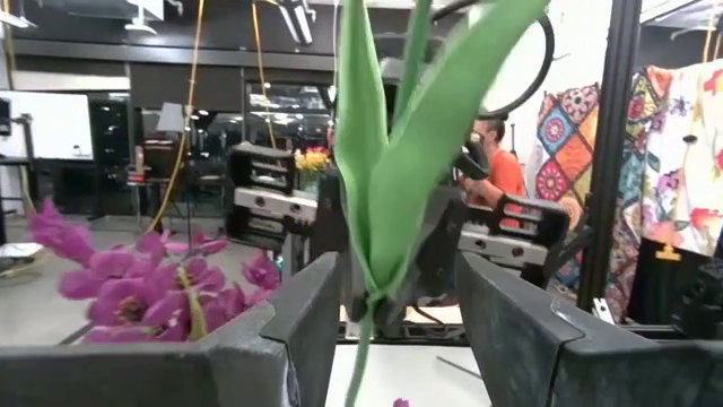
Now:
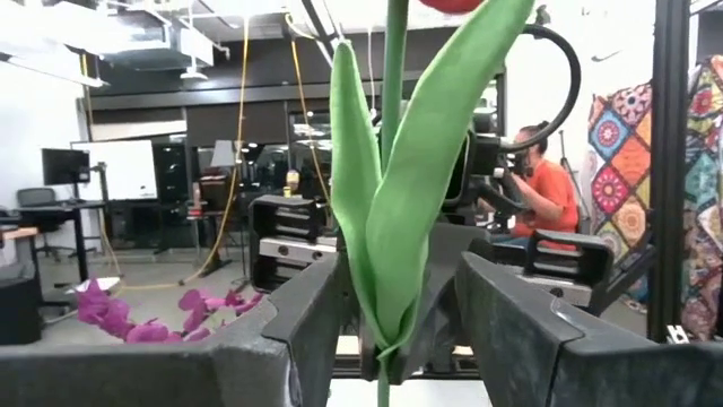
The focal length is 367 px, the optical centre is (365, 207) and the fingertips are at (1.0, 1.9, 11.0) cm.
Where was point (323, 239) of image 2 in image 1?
[300, 192]
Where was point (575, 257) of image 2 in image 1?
[536, 221]
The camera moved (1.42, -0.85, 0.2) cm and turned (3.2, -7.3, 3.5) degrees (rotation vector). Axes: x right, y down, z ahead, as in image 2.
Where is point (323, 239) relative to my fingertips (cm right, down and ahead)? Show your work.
Match in image 1: (300, 192)
Lens distortion: small
Without the rotation = (300, 192) rotated by (-3.2, 7.3, -3.5) degrees = (347, 215)
Shift in x = 347 - 323 = 24 px
Pixels from centre = 347 - 365 = -18 px
Depth = (focal length * move right - pixels from centre * move ahead) / shift = (367 * 1.42 - (-18) * 0.2) / 24 = (521.14 - (-3.6)) / 24 = 524.74 / 24 = 21.9 cm
Right of the camera = (x - centre x) * depth / focal length = (323 - 365) * 21.9 / 367 = -2.5 cm
Down from the camera = (y - centre y) * depth / focal length = (239 - 207) * 21.9 / 367 = 1.9 cm
From the fingertips = (right, down, depth) - fingertips = (-2.5, 1.9, 21.9) - (1.0, 1.9, 11.0) = (-3.5, 0.0, 10.9) cm
Is that point where the fingertips would close? no
